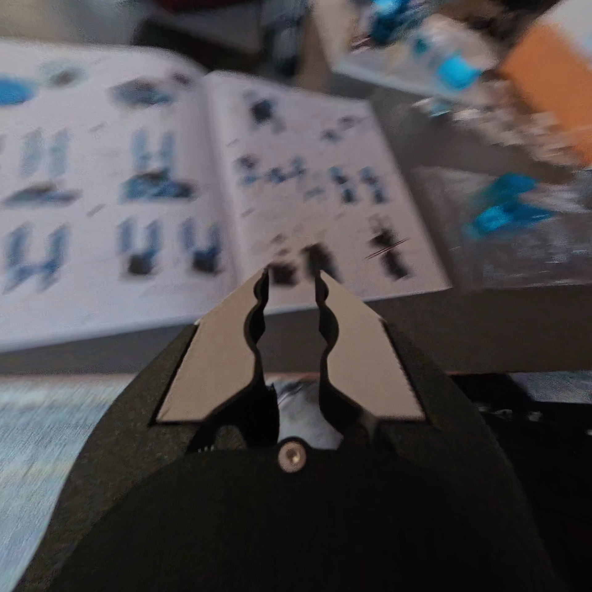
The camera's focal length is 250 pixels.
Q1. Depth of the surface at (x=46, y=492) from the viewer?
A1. roughly 66 centimeters

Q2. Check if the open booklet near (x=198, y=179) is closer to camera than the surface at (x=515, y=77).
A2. yes

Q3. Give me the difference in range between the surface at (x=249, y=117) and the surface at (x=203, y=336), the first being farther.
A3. roughly 18 centimeters

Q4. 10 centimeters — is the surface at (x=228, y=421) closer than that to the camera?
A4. yes

